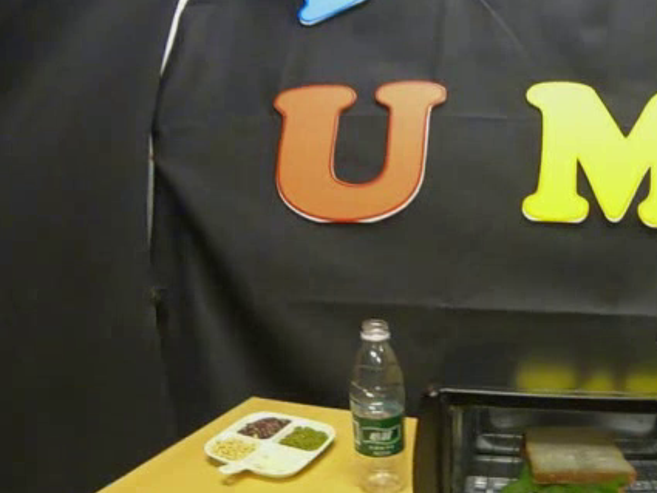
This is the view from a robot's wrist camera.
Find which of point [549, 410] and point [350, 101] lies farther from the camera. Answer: Point [350, 101].
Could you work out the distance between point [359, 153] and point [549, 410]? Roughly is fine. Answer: About 644 mm.
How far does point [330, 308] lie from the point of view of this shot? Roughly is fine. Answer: About 858 mm.
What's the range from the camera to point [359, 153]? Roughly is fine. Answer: About 860 mm.
